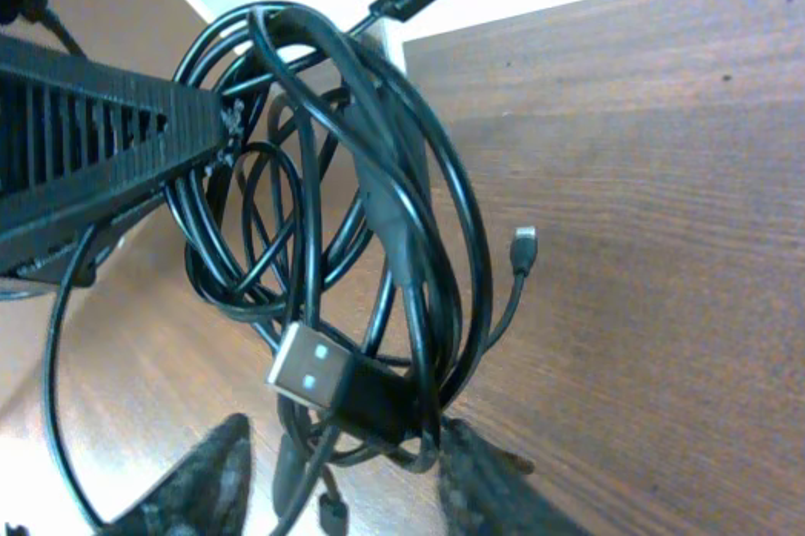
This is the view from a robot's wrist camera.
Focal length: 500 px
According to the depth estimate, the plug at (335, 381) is 11 cm from the camera.
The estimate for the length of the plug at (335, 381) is 4 cm.
